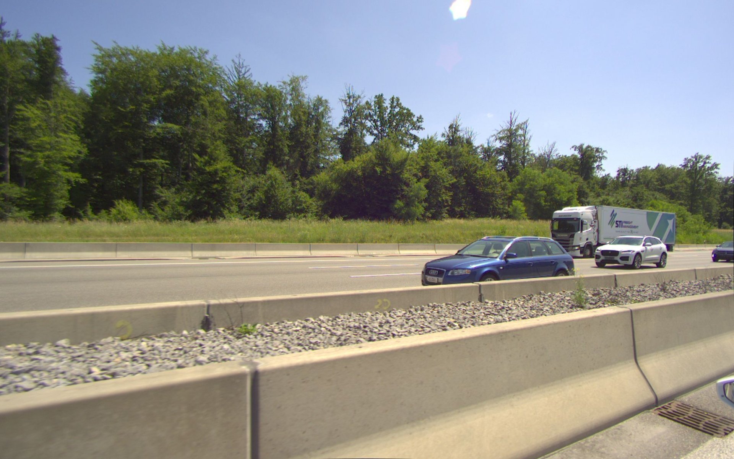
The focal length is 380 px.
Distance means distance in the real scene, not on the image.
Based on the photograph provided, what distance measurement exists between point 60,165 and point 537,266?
4251cm

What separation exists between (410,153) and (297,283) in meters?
38.4

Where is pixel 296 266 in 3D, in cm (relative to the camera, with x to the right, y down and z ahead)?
(-307, 139, 1585)

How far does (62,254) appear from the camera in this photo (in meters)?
18.1

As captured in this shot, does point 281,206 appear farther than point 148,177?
No

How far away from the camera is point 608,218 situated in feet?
99.6

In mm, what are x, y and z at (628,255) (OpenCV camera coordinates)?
(13005, 1139, 18931)

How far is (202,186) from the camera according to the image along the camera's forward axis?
41.4 meters

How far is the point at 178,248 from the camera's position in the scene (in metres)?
20.7

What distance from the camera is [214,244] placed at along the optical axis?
2168 centimetres

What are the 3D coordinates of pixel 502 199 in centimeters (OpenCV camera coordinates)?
(2074, -493, 5902)

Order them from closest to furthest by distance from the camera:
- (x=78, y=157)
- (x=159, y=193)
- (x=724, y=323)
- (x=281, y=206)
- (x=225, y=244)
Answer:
(x=724, y=323) < (x=225, y=244) < (x=281, y=206) < (x=159, y=193) < (x=78, y=157)

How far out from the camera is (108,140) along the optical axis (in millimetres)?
60996

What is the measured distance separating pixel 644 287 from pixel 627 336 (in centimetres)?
369

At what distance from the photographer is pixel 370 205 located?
5148cm

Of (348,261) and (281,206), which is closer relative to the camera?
(348,261)

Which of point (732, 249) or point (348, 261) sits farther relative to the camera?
point (732, 249)

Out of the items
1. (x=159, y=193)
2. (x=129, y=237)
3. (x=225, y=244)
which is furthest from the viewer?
(x=159, y=193)

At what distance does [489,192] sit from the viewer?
60.3 metres

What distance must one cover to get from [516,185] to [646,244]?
151 ft

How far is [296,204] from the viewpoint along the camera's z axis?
148 ft

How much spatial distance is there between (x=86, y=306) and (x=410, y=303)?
6.41m

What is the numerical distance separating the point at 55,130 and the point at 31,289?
36.2 metres
